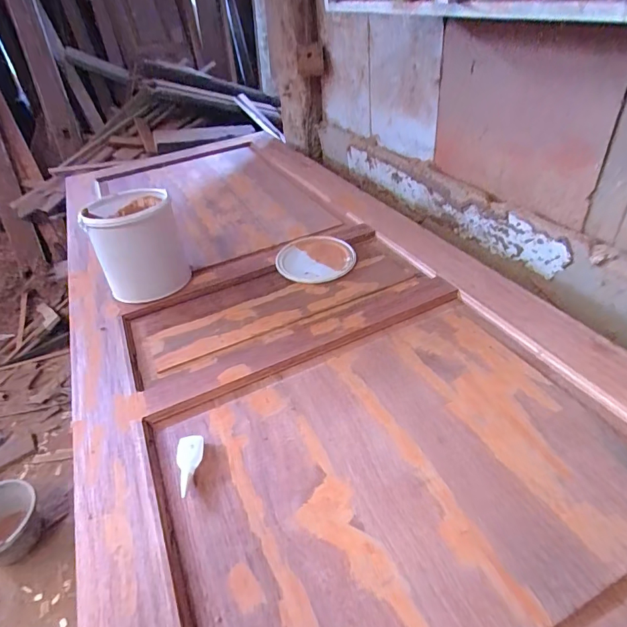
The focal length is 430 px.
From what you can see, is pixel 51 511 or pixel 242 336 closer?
pixel 242 336

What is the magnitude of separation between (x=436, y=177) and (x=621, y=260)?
530 mm

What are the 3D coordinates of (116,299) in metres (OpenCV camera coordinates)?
(-0.434, -0.030, 0.956)

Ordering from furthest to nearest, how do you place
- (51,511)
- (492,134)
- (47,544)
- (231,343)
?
(51,511) > (47,544) > (492,134) > (231,343)

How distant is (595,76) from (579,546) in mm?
769

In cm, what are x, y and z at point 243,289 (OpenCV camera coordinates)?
(-15.5, -5.3, 95.8)

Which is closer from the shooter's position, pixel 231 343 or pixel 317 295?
pixel 231 343

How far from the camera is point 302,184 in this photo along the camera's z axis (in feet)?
4.769

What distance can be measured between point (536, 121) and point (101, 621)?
113.2 cm

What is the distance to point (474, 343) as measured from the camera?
74.7 cm

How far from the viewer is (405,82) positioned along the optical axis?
125.4cm

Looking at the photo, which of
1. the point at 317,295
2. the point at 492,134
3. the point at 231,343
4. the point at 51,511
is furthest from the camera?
the point at 51,511

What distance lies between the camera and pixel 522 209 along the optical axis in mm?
983

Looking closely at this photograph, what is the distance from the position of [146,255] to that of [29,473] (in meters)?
1.266

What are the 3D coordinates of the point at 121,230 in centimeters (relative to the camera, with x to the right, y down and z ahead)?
(-38.2, -16.5, 86.5)

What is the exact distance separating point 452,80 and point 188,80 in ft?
6.043

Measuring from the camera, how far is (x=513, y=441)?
58.3 centimetres

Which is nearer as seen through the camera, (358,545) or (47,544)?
(358,545)

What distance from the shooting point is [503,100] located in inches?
39.02

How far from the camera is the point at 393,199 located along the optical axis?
1462 mm

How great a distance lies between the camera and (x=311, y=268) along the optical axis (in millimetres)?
977

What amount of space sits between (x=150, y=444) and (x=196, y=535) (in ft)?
0.568

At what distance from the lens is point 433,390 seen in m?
0.669
